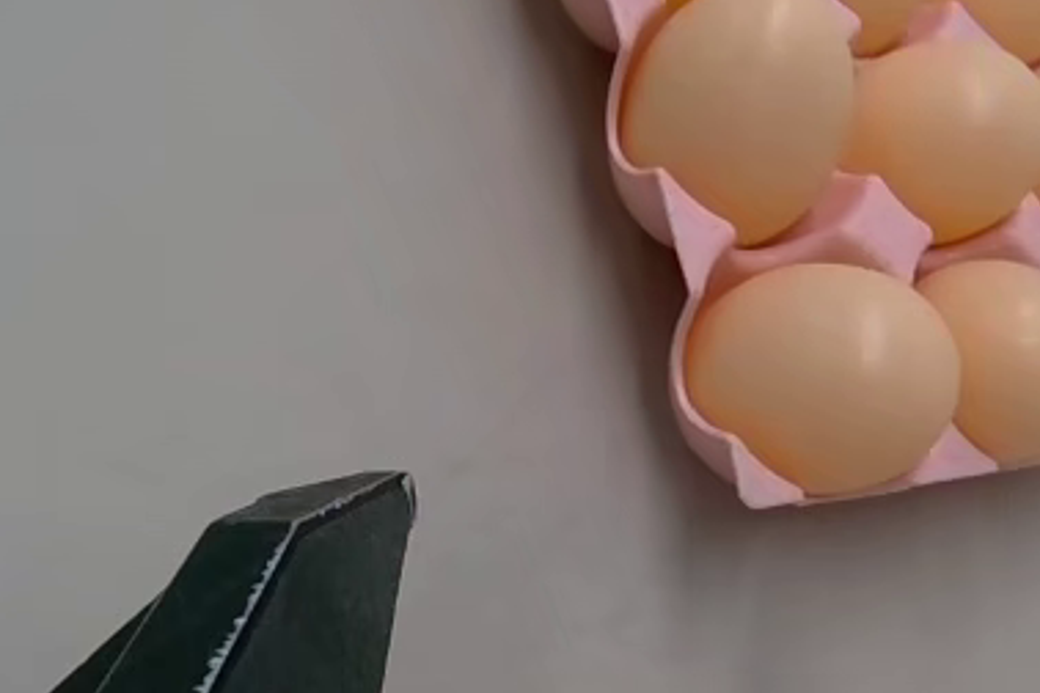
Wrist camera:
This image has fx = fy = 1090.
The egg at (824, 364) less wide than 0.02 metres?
No
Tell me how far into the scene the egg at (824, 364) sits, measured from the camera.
17.4 centimetres
